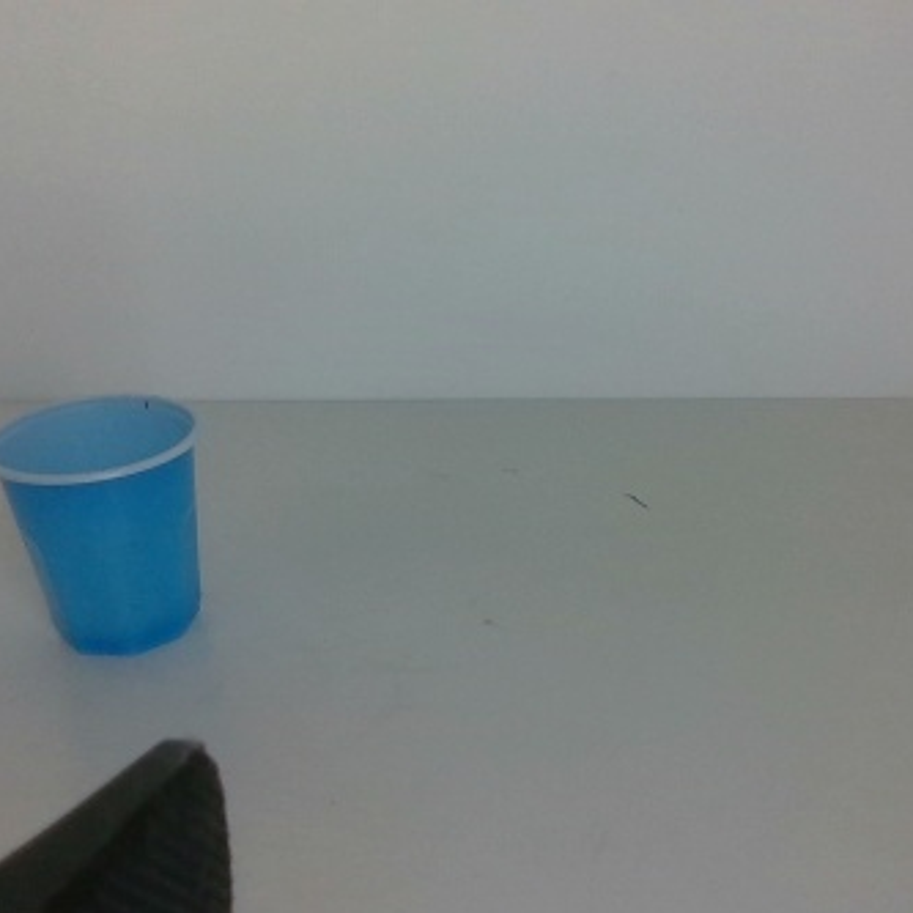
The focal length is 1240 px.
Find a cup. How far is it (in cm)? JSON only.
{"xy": [124, 492], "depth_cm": 40.5}
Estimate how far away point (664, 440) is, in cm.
60.2
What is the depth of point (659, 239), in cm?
61.1
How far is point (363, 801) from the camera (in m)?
0.367
